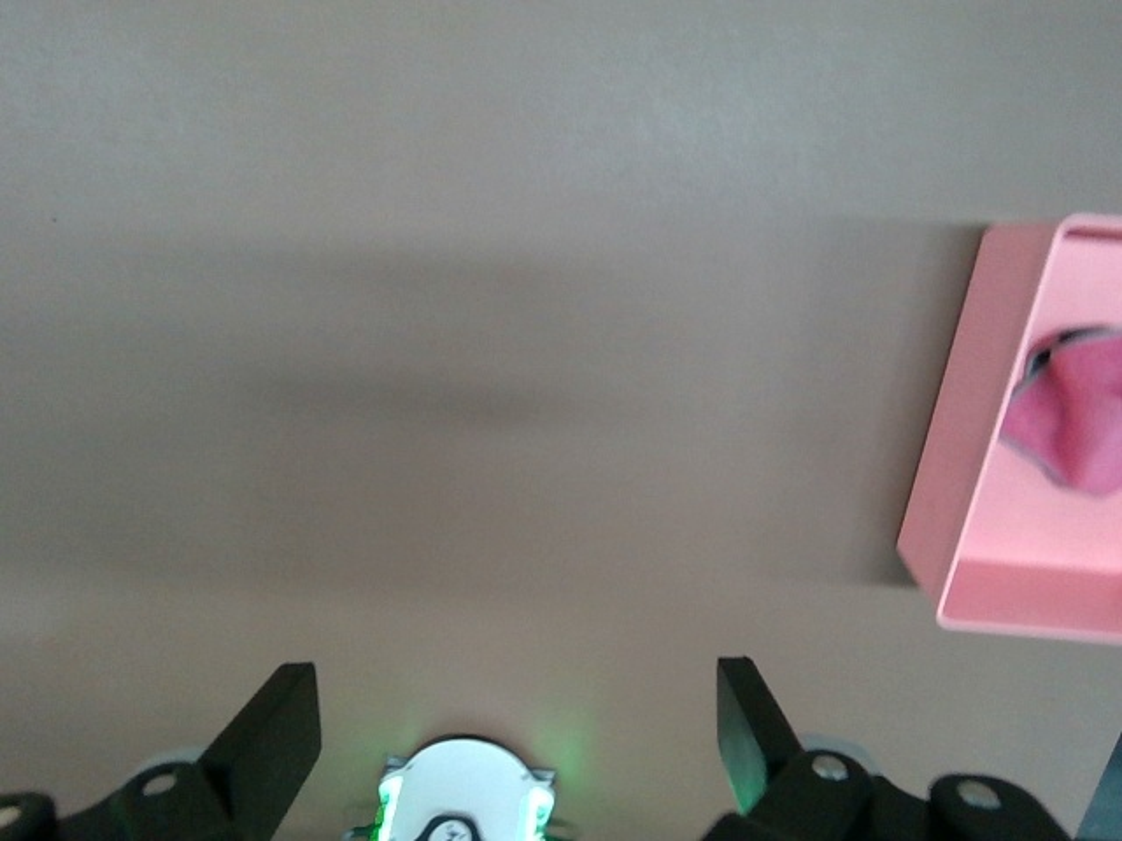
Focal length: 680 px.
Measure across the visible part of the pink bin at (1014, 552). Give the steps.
Real size ≈ 32.5 cm
Opposite edges: (1009, 225), (1009, 633)
Size in the image = 633 - 225 = 408 px
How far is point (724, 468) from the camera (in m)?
0.615
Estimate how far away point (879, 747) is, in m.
0.715
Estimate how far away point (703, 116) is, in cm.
51.8
